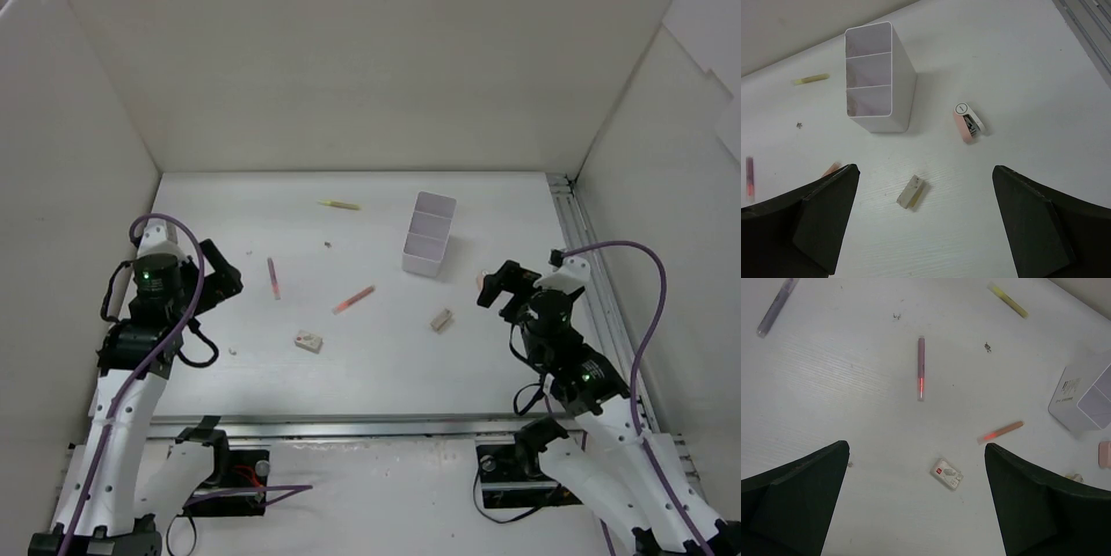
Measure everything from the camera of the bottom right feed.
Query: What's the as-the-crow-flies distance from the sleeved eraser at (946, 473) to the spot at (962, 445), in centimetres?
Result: 6.5
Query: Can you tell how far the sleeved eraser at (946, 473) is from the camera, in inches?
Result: 15.4
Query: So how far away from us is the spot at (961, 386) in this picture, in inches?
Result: 17.3
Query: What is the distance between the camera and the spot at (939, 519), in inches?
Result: 15.4
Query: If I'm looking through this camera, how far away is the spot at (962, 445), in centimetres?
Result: 42.5
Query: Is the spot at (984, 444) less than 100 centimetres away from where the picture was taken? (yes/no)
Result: Yes.
